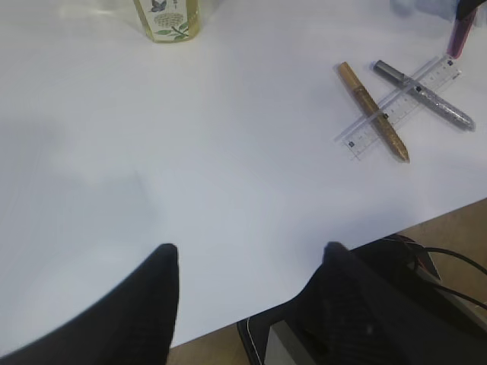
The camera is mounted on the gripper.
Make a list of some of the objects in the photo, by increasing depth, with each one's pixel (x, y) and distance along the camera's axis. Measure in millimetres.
1. yellow bottle: [162, 20], 367 mm
2. gold glitter pen: [382, 125], 406 mm
3. silver glitter pen: [422, 94], 414 mm
4. clear plastic ruler: [437, 74], 425 mm

